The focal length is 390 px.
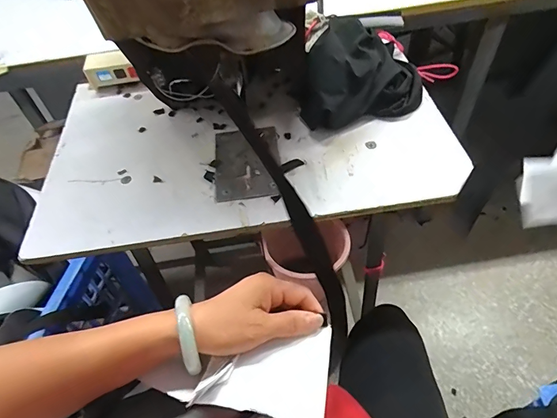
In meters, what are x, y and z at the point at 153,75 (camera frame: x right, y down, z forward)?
(-0.199, -0.212, 0.615)

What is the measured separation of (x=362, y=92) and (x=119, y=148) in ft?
1.229

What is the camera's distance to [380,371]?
0.533 meters

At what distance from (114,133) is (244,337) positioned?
458 mm

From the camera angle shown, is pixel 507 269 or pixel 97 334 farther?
pixel 507 269

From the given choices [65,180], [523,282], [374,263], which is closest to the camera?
[65,180]

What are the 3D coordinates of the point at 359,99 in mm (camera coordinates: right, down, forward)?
(120, -162, 572)

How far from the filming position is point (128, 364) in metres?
0.332

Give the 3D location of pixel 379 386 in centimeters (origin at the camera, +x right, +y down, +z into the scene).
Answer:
(13.6, 24.0, 52.2)

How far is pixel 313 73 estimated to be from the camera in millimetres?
570

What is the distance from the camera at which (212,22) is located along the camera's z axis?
1.279 ft

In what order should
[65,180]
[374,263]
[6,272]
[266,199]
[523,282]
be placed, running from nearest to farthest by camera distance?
[266,199], [65,180], [374,263], [6,272], [523,282]

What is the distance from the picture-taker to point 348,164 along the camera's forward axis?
54.5 cm

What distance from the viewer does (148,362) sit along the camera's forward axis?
339 mm

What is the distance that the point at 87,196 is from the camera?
1.885ft

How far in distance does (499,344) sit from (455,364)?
0.445 ft

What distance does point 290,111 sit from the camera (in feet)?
1.995

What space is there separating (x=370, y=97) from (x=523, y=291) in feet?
2.854

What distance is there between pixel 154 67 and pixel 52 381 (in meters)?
0.475

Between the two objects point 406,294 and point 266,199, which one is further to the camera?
point 406,294

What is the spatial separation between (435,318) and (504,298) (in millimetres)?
210

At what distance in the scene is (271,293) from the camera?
0.354m
